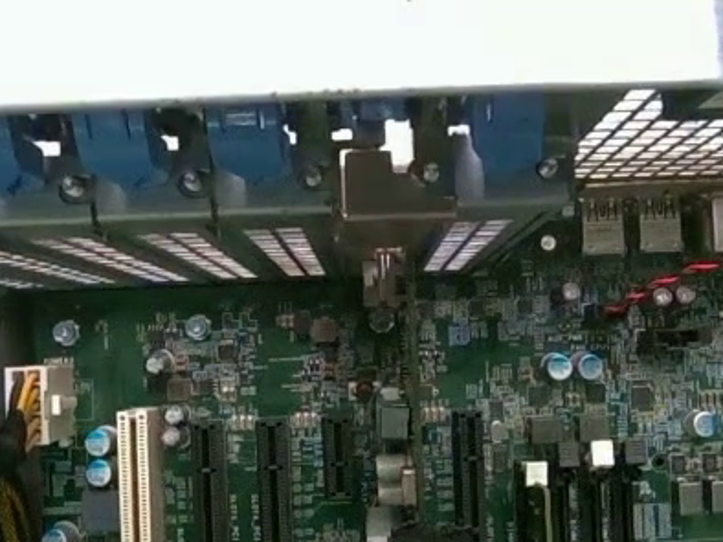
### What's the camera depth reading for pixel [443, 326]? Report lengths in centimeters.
23.0 cm

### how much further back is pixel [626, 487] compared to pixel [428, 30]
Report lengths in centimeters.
12.9 cm

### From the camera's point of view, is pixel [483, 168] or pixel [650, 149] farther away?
pixel [650, 149]

